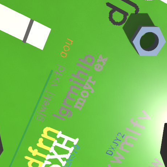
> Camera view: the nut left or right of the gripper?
right
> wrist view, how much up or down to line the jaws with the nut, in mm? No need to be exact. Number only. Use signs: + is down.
-24
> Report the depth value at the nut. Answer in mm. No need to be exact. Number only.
182
